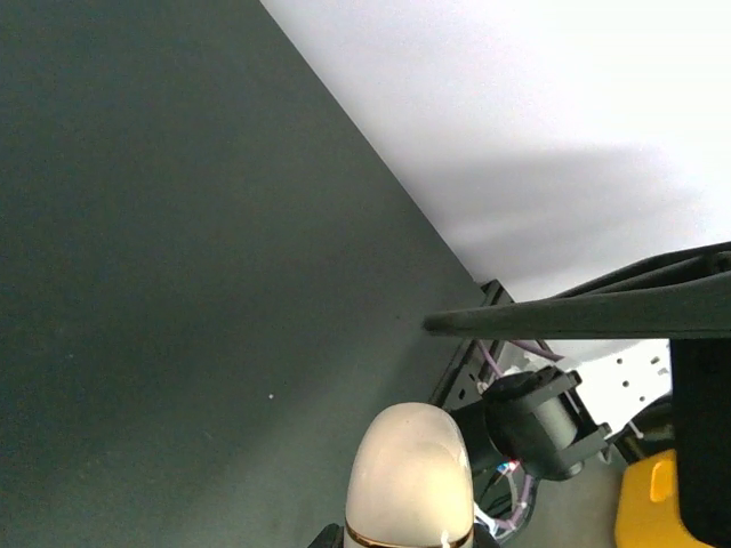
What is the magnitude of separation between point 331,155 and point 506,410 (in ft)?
1.185

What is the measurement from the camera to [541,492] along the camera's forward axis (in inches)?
21.87

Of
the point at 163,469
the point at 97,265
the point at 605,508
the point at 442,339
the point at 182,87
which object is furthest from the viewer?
the point at 605,508

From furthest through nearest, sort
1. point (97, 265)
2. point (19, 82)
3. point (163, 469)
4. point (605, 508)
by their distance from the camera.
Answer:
1. point (605, 508)
2. point (19, 82)
3. point (97, 265)
4. point (163, 469)

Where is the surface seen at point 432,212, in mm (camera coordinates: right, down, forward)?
(97, -88, 711)

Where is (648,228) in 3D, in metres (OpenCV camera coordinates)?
(0.357, -0.057, 0.599)

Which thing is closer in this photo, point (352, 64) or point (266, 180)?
point (266, 180)

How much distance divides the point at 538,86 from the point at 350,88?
251 mm

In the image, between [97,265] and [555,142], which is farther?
[555,142]

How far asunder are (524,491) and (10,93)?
577mm

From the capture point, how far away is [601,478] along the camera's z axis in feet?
2.172

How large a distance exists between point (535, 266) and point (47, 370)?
1.889 feet

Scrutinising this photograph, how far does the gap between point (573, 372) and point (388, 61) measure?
18.17 inches

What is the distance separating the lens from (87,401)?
0.994 feet

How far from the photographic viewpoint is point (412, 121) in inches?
26.19

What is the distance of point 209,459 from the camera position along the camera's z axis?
33.3cm

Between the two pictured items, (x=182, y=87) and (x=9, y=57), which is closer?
(x=9, y=57)

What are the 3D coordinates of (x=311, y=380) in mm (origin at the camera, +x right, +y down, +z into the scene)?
(-44, 89, 419)

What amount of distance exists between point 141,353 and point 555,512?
483 millimetres

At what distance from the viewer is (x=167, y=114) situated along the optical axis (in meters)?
0.456

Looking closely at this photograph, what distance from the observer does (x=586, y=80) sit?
558 mm

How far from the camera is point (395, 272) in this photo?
57.3 centimetres

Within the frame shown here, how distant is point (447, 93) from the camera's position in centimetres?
63.1
